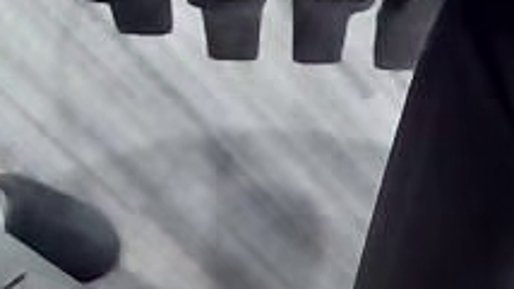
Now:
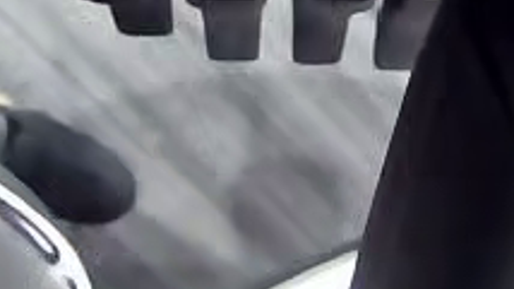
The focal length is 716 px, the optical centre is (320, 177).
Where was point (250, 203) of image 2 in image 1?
[238, 264]
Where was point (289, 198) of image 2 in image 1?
[270, 254]
